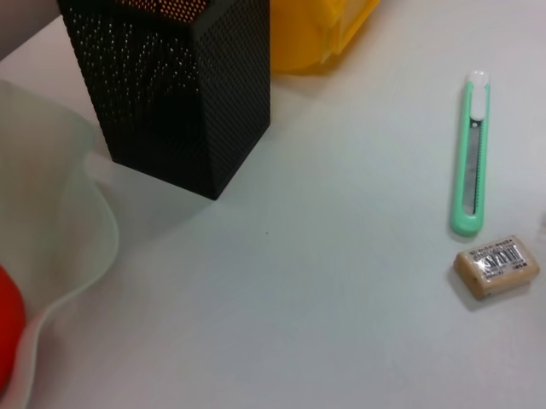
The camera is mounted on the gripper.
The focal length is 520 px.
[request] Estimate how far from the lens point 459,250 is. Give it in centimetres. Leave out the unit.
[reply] 26.4
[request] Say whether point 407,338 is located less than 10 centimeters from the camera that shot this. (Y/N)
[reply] N
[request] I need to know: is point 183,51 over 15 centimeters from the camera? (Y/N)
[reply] Y
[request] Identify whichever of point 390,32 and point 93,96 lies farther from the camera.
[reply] point 390,32
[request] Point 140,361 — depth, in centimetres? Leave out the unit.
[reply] 23.0
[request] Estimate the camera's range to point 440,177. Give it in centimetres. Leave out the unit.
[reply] 29.4
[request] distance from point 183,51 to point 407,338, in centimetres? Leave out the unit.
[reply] 15.8
